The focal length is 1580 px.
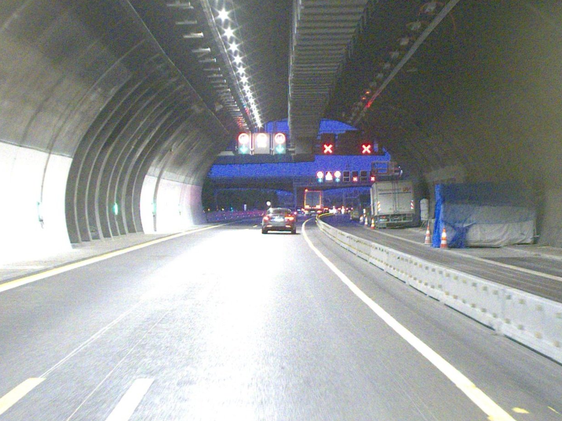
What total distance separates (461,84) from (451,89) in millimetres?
4040

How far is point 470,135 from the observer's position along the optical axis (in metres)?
76.9

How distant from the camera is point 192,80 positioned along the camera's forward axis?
62.7 metres

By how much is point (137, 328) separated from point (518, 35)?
1187 inches

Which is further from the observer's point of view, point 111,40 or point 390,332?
point 111,40

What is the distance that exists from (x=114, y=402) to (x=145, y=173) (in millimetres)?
63503

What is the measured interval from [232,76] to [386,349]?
172ft

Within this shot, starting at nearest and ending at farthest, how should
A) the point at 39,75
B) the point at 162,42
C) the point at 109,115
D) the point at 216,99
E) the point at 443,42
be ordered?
the point at 39,75 < the point at 162,42 < the point at 109,115 < the point at 443,42 < the point at 216,99

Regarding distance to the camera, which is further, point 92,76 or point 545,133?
point 545,133

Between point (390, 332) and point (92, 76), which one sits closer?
point (390, 332)

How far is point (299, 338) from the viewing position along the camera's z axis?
58.4 ft

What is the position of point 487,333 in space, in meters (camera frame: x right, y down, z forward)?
(2.44, 1.45, 18.64)

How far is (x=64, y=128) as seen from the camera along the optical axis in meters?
44.9

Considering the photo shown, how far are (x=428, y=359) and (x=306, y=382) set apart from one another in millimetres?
2495

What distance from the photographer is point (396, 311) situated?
889 inches

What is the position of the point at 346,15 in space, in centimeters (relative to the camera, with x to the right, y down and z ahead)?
(169, -500, 4071)

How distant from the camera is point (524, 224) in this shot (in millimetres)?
58321

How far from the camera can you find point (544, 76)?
4985cm

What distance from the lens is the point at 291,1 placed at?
166ft

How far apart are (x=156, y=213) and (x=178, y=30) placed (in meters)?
32.3

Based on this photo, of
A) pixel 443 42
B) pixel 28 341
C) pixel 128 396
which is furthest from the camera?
pixel 443 42

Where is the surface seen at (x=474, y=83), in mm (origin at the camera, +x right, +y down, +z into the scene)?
(7608, -4956, 61953)

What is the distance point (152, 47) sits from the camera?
156 ft
